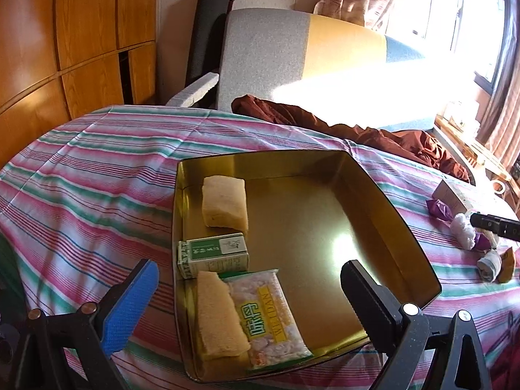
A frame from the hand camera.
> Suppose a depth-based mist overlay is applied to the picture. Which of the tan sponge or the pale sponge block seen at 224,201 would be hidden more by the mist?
The pale sponge block.
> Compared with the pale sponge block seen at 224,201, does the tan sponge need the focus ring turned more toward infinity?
No.
